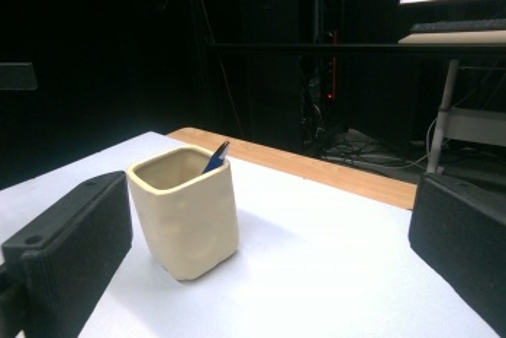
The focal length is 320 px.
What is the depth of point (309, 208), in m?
0.409
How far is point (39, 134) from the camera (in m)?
1.188
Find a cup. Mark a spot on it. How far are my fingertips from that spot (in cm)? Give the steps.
Where the fingertips would meet: at (259, 183), depth ≈ 11.2 cm
Cup: at (186, 212), depth ≈ 27.3 cm
Ahead = object depth − fingertip depth = 27.3 − 11.2 = 16.1 cm
Right of the fingertips ≈ -5.1 cm
Down from the fingertips ≈ 3.4 cm
Straight-line distance = √(ahead² + right² + down²) = √(16.1² + (-5.1)² + 3.4²) = 17.2 cm
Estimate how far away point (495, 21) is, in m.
1.138
